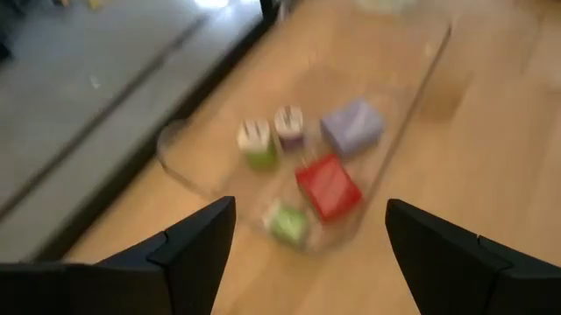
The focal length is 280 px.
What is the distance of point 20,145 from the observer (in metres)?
1.59

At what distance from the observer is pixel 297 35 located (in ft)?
1.44

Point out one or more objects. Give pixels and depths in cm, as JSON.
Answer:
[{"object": "tray", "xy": [412, 87], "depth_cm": 36.0}]

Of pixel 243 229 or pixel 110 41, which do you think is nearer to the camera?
pixel 243 229

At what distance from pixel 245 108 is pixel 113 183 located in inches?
7.36

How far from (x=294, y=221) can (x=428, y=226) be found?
196 millimetres

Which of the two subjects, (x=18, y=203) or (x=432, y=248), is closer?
(x=432, y=248)

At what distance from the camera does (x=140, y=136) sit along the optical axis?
59.21 inches

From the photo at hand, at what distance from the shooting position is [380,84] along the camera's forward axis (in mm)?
369

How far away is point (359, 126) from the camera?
307mm

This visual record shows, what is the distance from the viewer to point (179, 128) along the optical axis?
373 millimetres

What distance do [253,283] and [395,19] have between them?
0.42 m

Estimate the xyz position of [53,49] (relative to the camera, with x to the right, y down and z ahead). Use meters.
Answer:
(-1.632, -0.791, 1.998)

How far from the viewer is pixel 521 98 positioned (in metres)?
0.33

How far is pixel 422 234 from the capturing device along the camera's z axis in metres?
0.08

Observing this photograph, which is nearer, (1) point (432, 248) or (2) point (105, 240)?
(1) point (432, 248)

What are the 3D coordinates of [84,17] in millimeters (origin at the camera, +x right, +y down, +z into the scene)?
(-1521, -1100, 2150)

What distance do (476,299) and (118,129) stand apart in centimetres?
177.3
